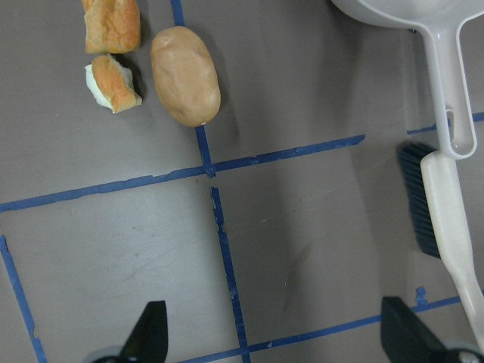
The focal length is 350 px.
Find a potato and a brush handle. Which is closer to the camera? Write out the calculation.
Potato: pixel (185, 79), depth: about 31.5 cm
Brush handle: pixel (439, 168), depth: about 36.5 cm
Depths: 31.5 < 36.5
Answer: potato
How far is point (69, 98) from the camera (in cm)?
36.1
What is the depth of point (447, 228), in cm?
38.1
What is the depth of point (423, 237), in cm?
43.3
